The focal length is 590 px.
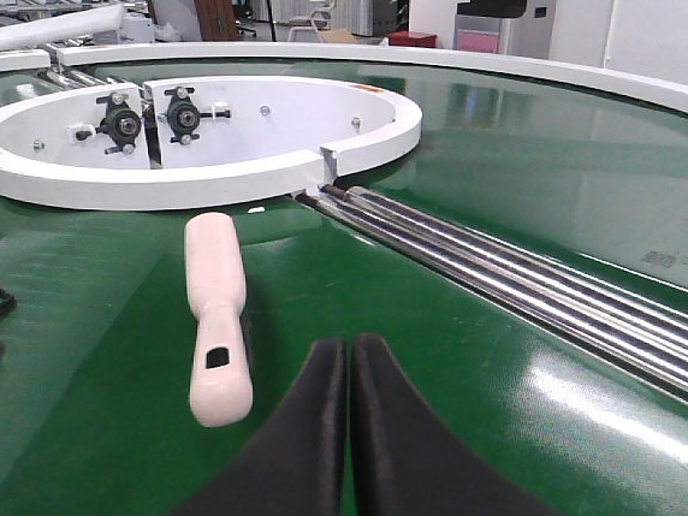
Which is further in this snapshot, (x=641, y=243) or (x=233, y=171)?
(x=233, y=171)

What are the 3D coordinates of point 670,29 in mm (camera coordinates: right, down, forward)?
(1645, -1154, 2949)

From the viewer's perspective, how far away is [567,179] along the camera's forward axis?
741mm

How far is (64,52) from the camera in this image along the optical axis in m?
1.406

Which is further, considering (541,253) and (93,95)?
(93,95)

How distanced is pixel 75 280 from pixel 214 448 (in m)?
0.241

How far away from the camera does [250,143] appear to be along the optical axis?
114.3 cm

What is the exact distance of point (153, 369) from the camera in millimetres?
396

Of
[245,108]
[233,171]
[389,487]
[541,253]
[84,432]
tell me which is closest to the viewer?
[389,487]

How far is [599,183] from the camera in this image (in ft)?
2.391

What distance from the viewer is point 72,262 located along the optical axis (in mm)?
527

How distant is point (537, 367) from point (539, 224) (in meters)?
0.260

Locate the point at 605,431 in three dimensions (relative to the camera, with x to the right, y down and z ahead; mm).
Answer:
(148, 98, 341)

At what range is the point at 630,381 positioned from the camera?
38.0 cm

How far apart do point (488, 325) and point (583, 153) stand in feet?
1.682

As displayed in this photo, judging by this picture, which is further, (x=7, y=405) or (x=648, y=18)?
(x=648, y=18)

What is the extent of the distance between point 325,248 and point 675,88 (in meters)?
0.908

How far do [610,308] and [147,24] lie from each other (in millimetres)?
1830

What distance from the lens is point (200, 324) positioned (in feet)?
1.089

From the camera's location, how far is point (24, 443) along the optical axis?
339 mm

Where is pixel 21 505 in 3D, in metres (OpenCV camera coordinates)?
(-0.160, 0.123, 0.302)

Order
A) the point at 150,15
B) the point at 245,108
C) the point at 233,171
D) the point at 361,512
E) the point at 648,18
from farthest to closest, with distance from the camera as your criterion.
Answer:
the point at 648,18, the point at 150,15, the point at 245,108, the point at 233,171, the point at 361,512

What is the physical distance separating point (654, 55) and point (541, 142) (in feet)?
8.760
